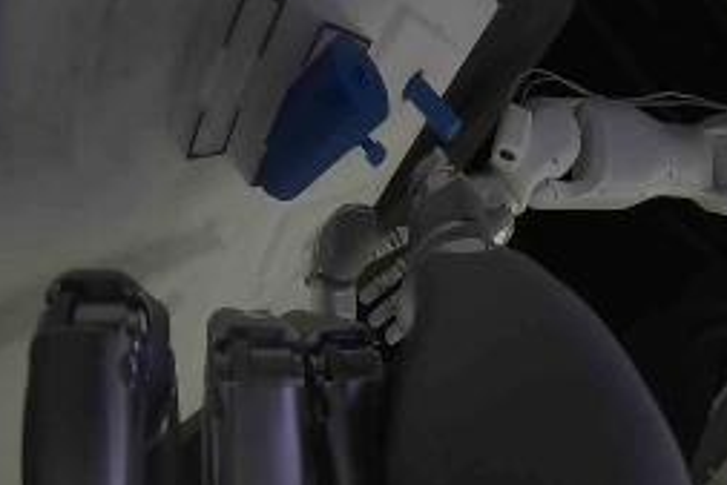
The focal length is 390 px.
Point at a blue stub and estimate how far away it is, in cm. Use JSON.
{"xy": [334, 107], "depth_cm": 13.9}
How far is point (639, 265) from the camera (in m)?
1.150
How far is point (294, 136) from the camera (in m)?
0.149
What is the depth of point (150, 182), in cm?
13.3
